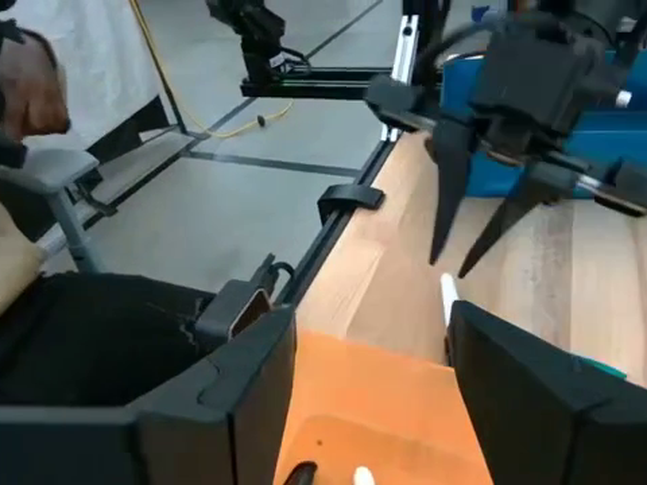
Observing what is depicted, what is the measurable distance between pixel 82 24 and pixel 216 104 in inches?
39.23

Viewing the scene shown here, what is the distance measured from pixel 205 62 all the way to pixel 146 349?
3.527 metres

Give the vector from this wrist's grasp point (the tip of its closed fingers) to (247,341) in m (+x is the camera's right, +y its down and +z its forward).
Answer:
(-0.026, -0.001, -0.028)

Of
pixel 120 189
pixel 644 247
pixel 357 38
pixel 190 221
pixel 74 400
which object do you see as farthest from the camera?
pixel 357 38

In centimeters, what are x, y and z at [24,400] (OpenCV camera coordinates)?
(-34.5, 18.3, 50.0)

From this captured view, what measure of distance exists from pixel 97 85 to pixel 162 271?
1.102 metres

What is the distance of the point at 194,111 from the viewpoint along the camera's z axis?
2.884 meters

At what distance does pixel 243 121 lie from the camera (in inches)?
104.72

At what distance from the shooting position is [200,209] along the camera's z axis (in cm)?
198.3

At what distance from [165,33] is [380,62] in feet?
7.434

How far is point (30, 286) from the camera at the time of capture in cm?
64.1

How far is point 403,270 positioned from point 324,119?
2.291 meters

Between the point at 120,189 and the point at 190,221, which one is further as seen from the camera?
the point at 120,189

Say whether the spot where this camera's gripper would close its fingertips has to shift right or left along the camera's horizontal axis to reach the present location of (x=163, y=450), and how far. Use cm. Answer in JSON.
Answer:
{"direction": "left", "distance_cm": 2.6}

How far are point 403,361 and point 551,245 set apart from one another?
20.1 cm

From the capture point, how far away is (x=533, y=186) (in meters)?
0.244

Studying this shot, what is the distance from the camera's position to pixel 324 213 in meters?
0.436

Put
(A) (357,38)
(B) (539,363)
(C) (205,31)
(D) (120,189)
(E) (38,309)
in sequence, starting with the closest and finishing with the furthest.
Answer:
(B) (539,363) < (E) (38,309) < (D) (120,189) < (A) (357,38) < (C) (205,31)

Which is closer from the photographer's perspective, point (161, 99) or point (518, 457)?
point (518, 457)

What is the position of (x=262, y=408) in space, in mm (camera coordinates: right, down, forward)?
(-10, 28, 74)

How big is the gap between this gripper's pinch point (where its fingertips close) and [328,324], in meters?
0.210

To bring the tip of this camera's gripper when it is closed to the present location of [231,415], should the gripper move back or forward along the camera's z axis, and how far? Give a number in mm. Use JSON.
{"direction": "back", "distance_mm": 50}

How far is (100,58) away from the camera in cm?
212.4

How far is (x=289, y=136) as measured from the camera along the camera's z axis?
7.949 ft

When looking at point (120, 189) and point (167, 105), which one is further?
point (167, 105)

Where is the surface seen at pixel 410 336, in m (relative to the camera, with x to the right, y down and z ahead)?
(0.059, 0.064, 0.296)

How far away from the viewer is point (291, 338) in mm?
95
